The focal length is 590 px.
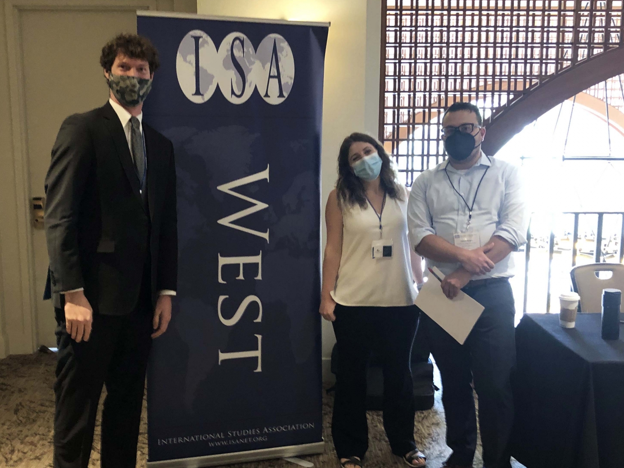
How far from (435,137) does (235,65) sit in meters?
1.67

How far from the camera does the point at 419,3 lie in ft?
11.6

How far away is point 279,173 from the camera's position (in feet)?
7.92

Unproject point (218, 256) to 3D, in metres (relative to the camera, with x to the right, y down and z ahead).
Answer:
(-0.37, 0.09, 2.36)

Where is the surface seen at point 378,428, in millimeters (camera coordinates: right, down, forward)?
(327, 950, 2868)

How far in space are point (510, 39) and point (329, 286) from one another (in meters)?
2.08

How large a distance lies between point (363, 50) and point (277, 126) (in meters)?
1.13

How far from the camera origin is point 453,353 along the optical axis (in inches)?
88.5

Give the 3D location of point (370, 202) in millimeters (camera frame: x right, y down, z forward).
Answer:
(233, -124, 2363)

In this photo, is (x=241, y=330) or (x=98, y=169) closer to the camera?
(x=98, y=169)

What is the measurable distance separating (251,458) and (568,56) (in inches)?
114

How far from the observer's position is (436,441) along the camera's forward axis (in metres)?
2.74

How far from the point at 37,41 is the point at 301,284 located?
2.54 m

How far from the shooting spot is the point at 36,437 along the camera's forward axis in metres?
2.73

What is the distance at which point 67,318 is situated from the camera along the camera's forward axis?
5.86ft

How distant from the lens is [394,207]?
7.80 feet

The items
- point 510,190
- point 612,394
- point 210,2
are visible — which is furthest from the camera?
point 210,2

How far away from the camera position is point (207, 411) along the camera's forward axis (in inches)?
94.4

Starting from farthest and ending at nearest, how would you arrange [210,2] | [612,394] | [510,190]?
[210,2] > [510,190] > [612,394]

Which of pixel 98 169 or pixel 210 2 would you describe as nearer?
pixel 98 169

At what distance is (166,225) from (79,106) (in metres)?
2.13

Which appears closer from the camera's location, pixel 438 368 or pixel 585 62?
pixel 438 368

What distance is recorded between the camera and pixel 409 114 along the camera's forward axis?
11.7 feet
